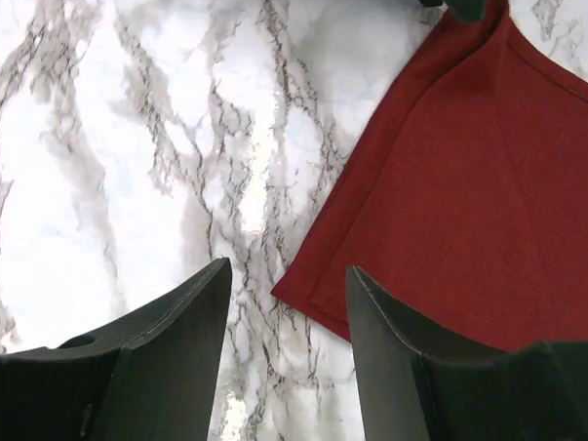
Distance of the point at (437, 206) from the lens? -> about 10.0 inches
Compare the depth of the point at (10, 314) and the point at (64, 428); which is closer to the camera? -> the point at (64, 428)
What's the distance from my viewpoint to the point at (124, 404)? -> about 2.5 inches
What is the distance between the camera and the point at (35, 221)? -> about 9.5 inches
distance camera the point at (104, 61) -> about 10.3 inches
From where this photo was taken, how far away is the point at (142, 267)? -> about 9.5 inches
